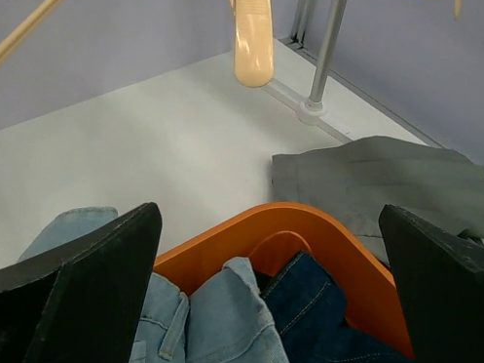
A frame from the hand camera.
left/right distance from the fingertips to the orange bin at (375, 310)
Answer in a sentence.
The left-right offset of the orange bin at (375, 310) with respect to the end effector is 101 mm to the right.
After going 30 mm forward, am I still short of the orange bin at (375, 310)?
yes
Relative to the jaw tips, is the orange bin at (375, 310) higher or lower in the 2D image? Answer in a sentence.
In the 2D image, the orange bin at (375, 310) appears lower than the jaw tips.
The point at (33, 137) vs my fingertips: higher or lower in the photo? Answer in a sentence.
In the photo, the point at (33, 137) appears higher than the fingertips.
